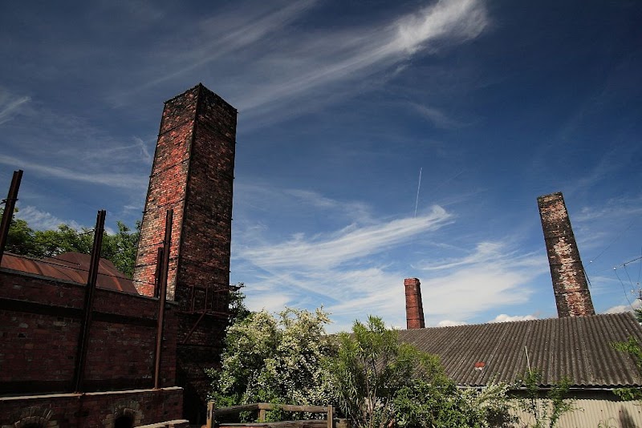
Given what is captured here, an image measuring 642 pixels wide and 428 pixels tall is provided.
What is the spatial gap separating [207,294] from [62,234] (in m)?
18.3

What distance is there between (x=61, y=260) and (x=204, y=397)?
600 cm

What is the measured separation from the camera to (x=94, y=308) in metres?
8.22

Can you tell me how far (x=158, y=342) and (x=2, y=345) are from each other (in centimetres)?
325

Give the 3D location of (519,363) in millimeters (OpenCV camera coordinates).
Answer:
(7182, 5412, 12898)

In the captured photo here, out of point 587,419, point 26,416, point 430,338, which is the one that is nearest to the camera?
point 26,416

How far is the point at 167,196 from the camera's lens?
13078 millimetres

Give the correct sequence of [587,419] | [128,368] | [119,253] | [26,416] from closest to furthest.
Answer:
[26,416], [128,368], [587,419], [119,253]

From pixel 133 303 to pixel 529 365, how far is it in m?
12.9

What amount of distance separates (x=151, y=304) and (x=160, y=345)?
3.61 ft

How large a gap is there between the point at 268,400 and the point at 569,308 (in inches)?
623

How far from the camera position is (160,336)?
30.6 ft

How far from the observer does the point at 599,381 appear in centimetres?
1065

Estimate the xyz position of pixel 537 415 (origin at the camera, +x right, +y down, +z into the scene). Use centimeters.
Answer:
(672, 627, 1108)

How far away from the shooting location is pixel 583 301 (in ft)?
58.4

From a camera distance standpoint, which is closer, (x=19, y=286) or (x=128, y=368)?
(x=19, y=286)

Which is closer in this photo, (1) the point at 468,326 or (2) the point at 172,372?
(2) the point at 172,372

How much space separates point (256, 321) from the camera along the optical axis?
12.2m

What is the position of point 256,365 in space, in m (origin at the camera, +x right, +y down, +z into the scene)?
(-2.15, 5.06, 11.87)

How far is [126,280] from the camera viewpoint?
11.2 m

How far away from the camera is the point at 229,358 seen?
11.5m

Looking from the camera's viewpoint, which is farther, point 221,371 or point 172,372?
point 221,371

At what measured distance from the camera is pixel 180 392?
30.9ft
